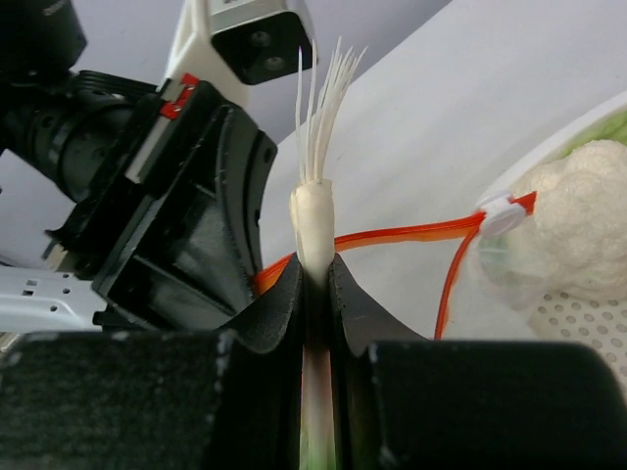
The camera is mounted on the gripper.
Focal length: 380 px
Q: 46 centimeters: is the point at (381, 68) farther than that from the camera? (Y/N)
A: Y.
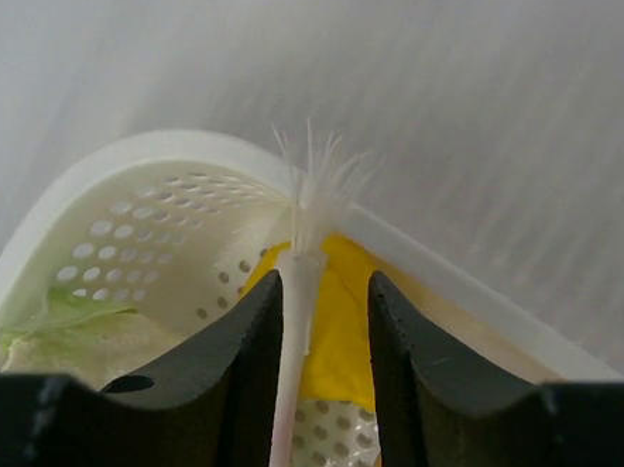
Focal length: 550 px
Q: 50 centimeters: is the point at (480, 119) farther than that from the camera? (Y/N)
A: N.
